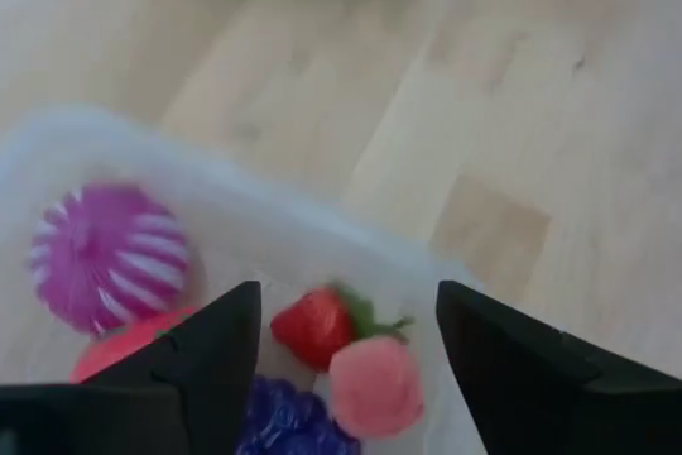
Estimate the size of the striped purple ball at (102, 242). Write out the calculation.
True size: about 5.0 cm
Edges: (82, 187), (132, 322)
Size in the image = sqrt((132 - 82)^2 + (322 - 187)^2) = 144 px
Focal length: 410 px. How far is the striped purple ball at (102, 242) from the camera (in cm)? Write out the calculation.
Depth = focal length * true size / size in the image = 410 * 5.0 / 144 = 14.2 cm
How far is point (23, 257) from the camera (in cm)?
17.3
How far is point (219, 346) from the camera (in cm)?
7.3
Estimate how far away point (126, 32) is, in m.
0.210
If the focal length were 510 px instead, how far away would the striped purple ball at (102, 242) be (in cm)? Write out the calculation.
Depth = focal length * true size / size in the image = 510 * 5.0 / 144 = 17.7 cm
